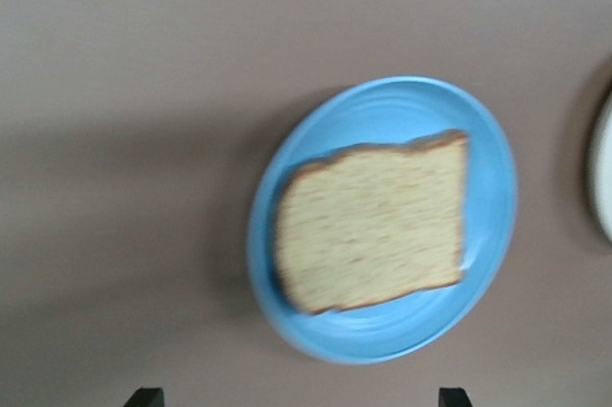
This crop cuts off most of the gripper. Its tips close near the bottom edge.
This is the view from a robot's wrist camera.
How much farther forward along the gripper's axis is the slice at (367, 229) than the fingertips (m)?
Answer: It's 0.188 m.
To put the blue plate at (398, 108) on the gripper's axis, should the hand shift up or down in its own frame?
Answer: Go up.
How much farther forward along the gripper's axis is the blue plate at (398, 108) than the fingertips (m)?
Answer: It's 0.193 m.
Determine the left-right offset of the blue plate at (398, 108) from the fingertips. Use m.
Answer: My estimate is 0.052 m to the right.
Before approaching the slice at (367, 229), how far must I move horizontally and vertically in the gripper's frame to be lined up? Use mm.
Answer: You'd move 32 mm to the right and 31 mm up.
